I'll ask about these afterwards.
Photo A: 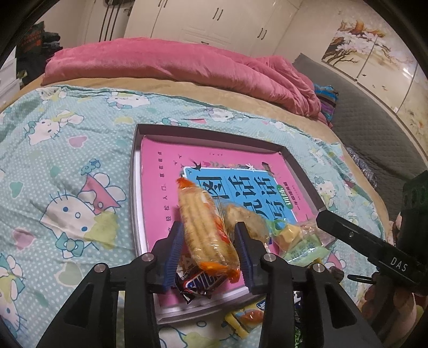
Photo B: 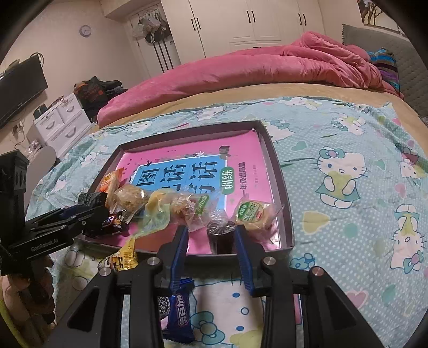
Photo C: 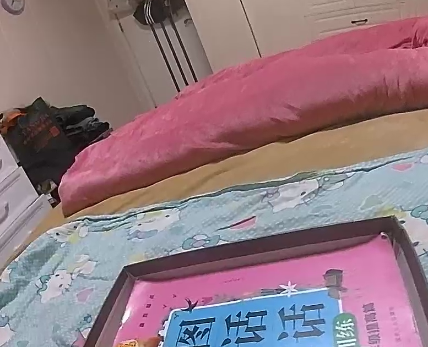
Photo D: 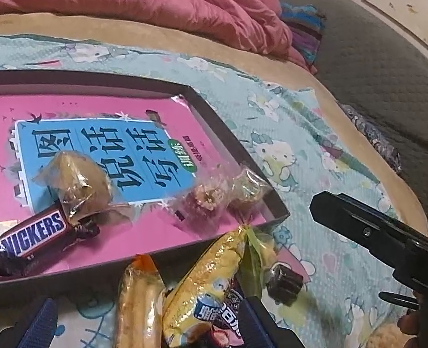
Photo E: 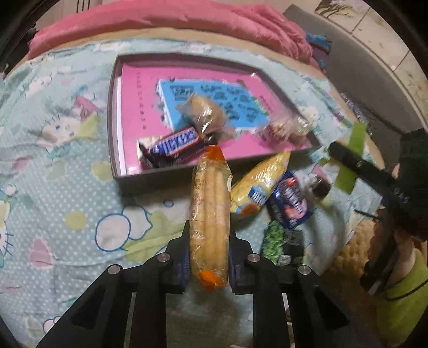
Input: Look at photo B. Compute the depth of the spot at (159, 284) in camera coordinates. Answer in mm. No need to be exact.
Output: 67 millimeters
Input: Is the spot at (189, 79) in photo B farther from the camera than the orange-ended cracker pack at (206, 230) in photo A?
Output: yep
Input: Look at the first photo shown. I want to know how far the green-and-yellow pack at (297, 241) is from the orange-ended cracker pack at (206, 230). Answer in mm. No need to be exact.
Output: 126 millimeters
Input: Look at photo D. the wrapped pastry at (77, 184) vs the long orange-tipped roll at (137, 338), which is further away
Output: the wrapped pastry
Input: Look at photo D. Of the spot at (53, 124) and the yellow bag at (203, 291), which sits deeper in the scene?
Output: the spot at (53, 124)
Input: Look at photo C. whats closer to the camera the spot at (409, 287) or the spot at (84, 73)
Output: the spot at (409, 287)
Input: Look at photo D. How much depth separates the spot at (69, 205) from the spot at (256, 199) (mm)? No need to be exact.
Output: 123 millimeters
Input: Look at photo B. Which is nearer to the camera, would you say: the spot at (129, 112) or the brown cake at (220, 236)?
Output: the brown cake at (220, 236)
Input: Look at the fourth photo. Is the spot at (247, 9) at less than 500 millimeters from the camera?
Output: nope
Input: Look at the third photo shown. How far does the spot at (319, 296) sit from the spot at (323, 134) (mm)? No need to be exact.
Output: 390 millimeters
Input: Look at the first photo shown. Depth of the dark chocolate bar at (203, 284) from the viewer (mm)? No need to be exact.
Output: 118 millimeters
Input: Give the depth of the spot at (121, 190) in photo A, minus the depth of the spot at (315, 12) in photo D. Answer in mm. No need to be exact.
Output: -1351 millimeters
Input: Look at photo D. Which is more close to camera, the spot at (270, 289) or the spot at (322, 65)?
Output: the spot at (270, 289)
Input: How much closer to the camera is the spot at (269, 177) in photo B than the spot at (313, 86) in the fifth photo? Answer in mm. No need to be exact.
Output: 268 millimeters
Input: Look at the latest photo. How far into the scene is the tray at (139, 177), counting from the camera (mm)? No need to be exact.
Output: 116 millimeters
